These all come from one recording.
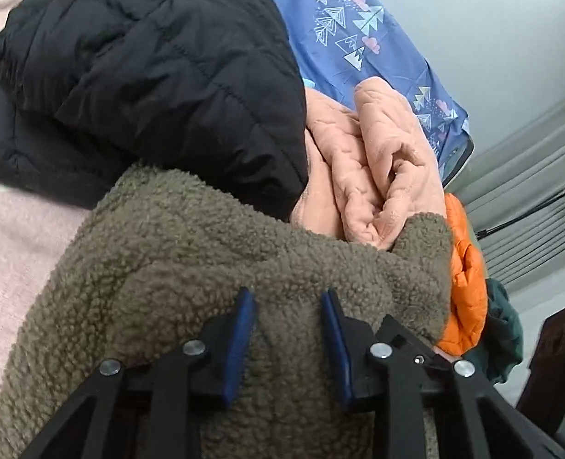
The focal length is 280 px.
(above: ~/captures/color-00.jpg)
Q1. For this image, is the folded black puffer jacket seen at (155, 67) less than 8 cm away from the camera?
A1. nope

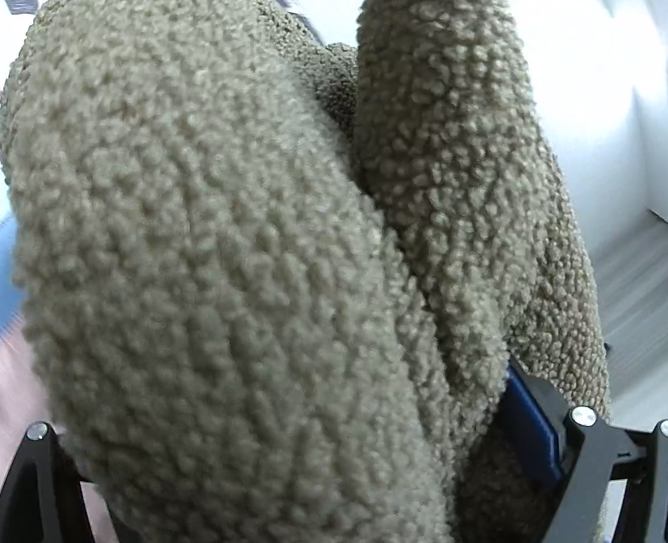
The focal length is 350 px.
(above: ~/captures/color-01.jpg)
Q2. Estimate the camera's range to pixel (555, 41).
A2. ~110.8 cm

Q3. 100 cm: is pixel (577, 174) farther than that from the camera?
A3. yep

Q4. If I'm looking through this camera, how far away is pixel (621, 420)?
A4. ~108.2 cm

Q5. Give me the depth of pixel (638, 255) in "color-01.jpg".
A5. ~150.2 cm

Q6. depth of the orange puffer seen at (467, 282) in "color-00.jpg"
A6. ~36.7 cm

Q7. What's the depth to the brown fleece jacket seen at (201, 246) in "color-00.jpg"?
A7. ~12.0 cm

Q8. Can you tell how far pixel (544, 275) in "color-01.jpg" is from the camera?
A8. ~9.5 cm

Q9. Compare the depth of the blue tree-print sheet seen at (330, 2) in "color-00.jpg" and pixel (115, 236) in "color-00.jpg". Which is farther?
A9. the blue tree-print sheet seen at (330, 2) in "color-00.jpg"

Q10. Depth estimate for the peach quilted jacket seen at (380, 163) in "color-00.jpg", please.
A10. ~27.7 cm

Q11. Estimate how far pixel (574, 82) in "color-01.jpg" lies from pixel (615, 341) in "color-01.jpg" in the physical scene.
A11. ~132.6 cm

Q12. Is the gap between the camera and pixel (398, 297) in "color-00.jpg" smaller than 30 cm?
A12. yep

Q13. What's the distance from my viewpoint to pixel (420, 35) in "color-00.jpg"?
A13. ~94.2 cm

